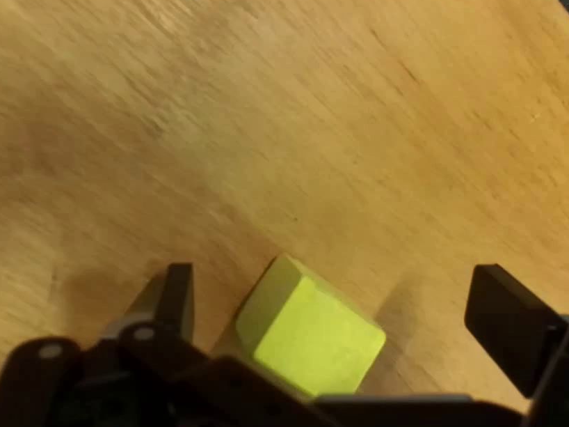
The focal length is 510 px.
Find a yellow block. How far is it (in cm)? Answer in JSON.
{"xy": [311, 339], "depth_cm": 15.8}
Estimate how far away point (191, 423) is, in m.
0.094
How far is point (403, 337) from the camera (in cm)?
20.2
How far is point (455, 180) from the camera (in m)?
0.205
